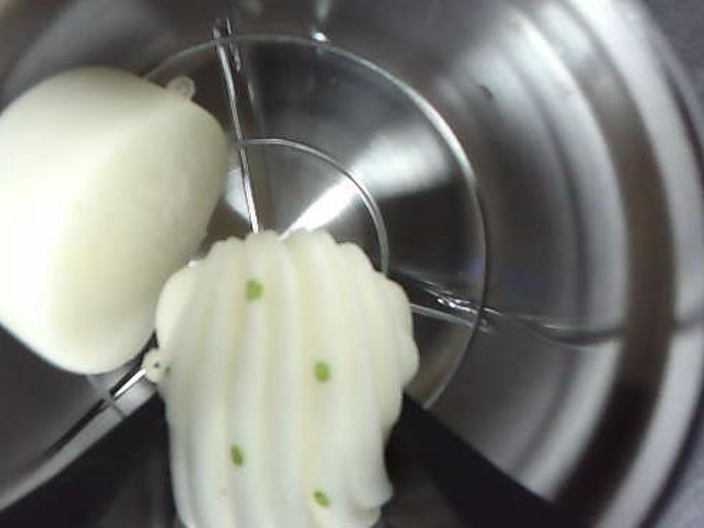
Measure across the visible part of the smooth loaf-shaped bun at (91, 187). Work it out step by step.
Real size ~ 5.2 cm
Edge pixels: (12, 333), (149, 83)
Size in the image = sqrt((149 - 12)**2 + (333 - 83)**2) = 285 px
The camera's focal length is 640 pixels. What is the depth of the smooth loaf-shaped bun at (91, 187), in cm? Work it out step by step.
Depth = focal length * real size / size in the image = 640 * 5.2 / 285 = 11.7 cm
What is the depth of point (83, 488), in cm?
8.3
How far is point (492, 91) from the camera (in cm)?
12.7
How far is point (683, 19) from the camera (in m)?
0.224
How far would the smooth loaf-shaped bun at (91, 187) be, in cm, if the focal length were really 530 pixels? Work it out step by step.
Depth = focal length * real size / size in the image = 530 * 5.2 / 285 = 9.7 cm
